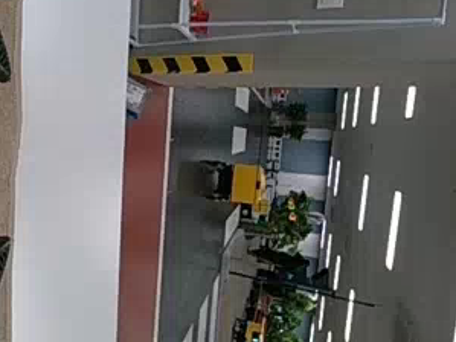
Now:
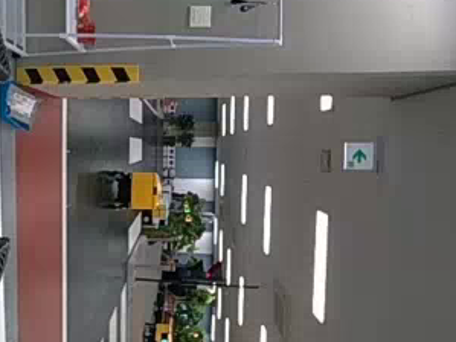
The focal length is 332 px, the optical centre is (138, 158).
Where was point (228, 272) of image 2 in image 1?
[335, 281]
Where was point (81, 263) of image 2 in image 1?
[177, 250]
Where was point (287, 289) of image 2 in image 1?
[415, 315]
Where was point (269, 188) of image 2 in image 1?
[399, 194]
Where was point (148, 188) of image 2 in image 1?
[251, 181]
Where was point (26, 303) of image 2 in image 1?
[125, 281]
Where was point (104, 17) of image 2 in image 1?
[219, 4]
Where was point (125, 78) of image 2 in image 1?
[237, 67]
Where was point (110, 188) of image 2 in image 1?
[211, 178]
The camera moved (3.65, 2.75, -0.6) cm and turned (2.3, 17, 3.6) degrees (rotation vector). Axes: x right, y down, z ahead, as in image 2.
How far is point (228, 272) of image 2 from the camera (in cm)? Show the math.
Match in image 1: (335, 281)
Lens distortion: small
Without the rotation = (335, 281) rotated by (-2.3, -17, -3.6) degrees = (227, 272)
Disparity in x = 227 - 228 = -1 px, too small to triangulate
Depth ~ 1065.9 cm
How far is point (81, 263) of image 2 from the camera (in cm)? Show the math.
Match in image 1: (177, 250)
Lens distortion: small
Without the rotation = (177, 250) rotated by (-2.3, -17, -3.6) degrees = (84, 266)
Disparity in x = 84 - 81 = 3 px, too small to triangulate
Depth ~ 365.4 cm
